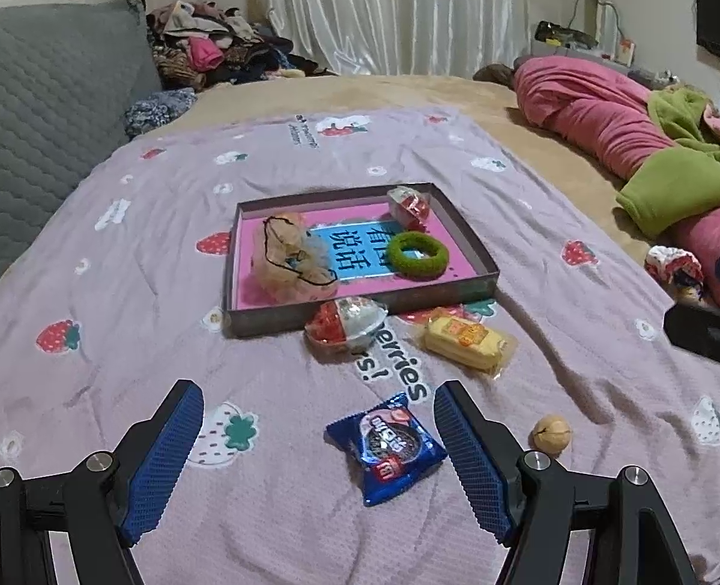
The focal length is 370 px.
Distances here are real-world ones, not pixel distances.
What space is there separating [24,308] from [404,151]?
2.361 ft

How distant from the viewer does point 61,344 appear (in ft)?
1.079

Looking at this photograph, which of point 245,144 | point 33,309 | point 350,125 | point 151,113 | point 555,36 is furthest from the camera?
point 555,36

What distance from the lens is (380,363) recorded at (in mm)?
349

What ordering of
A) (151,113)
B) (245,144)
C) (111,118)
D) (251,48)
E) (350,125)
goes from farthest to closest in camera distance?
(251,48)
(151,113)
(111,118)
(350,125)
(245,144)

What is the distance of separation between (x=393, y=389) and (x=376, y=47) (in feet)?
8.690

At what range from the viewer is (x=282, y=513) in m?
0.232

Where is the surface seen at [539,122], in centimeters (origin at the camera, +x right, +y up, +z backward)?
(53.0, 48.3, -90.2)

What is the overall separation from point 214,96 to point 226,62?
37.7cm

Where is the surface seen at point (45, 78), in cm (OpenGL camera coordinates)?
(-80.0, 56.5, -57.8)

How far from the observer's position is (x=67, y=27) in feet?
2.149

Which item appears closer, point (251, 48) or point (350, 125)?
point (350, 125)

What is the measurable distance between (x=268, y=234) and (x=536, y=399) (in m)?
0.324

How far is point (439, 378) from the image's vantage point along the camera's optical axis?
1.081 feet

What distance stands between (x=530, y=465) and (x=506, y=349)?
26.6 cm

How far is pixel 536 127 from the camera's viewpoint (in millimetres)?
945

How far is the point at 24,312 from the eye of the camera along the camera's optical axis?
13.99 inches

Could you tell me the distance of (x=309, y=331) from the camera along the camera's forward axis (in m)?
0.361

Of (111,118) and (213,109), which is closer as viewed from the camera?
(111,118)

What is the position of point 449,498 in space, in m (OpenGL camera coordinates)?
(0.069, -0.151, -0.239)

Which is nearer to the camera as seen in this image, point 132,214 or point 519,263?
point 519,263

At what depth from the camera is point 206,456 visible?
10.36 inches

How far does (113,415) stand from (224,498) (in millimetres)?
142
